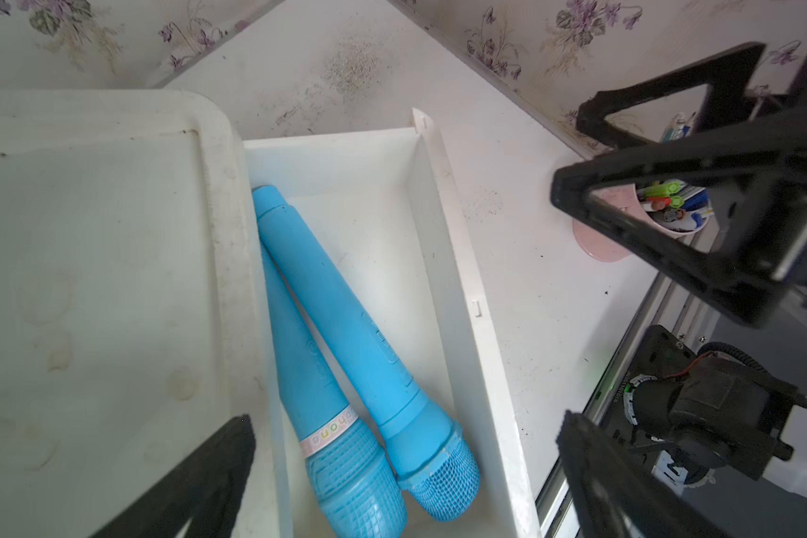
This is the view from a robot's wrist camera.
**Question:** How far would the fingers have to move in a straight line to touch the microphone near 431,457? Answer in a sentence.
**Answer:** The gap between the jaw tips and the microphone near 431,457 is about 10.6cm.

